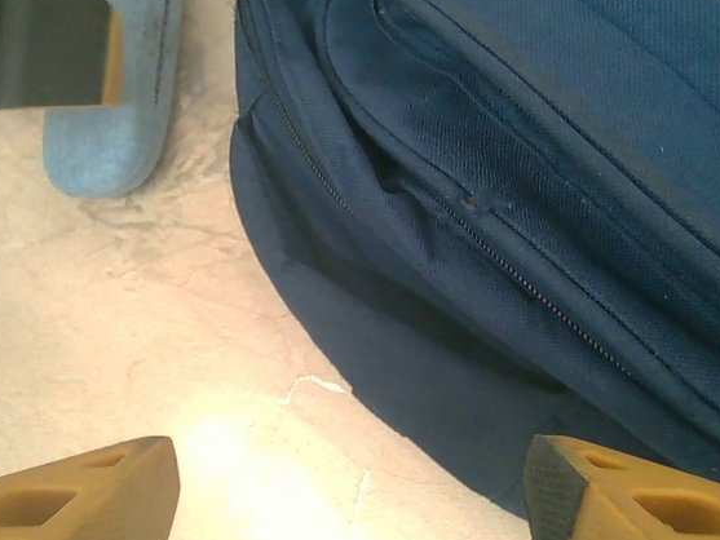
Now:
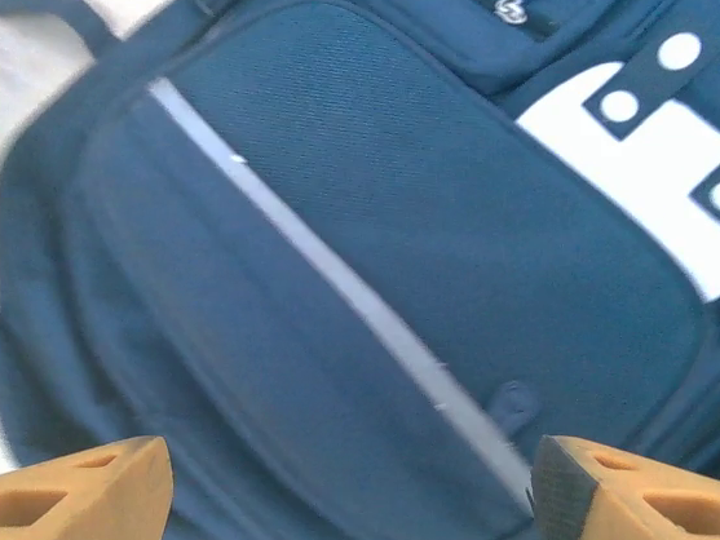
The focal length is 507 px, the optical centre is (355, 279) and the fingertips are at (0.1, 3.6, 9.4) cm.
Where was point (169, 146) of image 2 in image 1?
out of view
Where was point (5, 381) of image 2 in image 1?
[251, 186]
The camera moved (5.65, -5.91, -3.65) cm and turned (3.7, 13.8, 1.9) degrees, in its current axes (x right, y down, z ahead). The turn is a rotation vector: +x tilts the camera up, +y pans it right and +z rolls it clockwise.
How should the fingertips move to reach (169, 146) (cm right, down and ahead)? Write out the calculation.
Match in image 1: out of view, so can't triangulate
Depth by eye: about 20.2 cm
Right of the camera = (x - centre x) * depth / focal length = (169 - 355) * 20.2 / 507 = -7.4 cm
Down from the camera = (y - centre y) * depth / focal length = (146 - 279) * 20.2 / 507 = -5.3 cm
Offset = (right, down, depth) - fingertips = (-7.4, -5.3, 20.2) - (0.1, 3.6, 9.4) = (-7.5, -8.9, 10.8) cm
Is that point where the fingertips would close? no
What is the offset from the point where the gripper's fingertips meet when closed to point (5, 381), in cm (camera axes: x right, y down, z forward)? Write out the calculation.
Match in image 1: (251, 186)
Lens distortion: small
With the camera's turn undone = (251, 186) rotated by (-3.7, -13.8, -1.9) degrees = (113, 219)
Shift in y = 219 - 381 = -162 px
Pixels from centre = 219 - 279 = -60 px
Depth = (focal length * move down - pixels from centre * move ahead) / shift = (507 * (-5.91) - (-60) * (-3.65)) / (-162) = (-2996.37 - 219) / (-162) = -3215.37 / (-162) = 19.8 cm
Right of the camera: about -13.8 cm
Down from the camera: about 4.1 cm
Offset = (right, down, depth) - fingertips = (-13.8, 4.1, 19.8) - (0.1, 3.6, 9.4) = (-13.9, 0.5, 10.4) cm
Is that point where the fingertips would close? no
